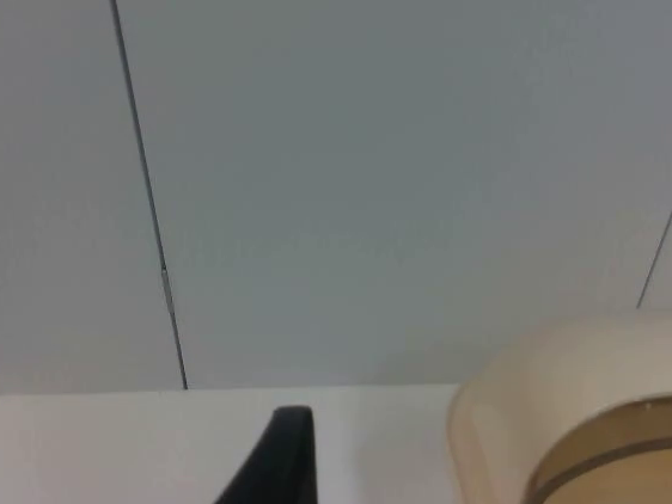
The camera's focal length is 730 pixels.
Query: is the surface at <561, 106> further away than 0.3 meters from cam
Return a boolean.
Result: true
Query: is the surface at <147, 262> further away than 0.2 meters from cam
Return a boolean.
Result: true
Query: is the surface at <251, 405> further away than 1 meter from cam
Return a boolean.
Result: false
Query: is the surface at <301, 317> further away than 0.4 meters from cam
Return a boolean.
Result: true
